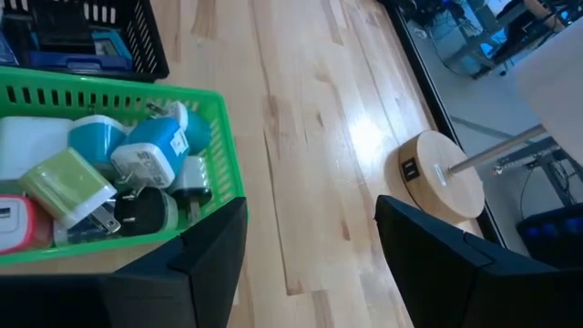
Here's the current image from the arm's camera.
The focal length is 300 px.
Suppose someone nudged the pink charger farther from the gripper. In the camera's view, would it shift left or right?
Left
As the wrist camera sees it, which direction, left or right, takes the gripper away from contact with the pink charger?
Right
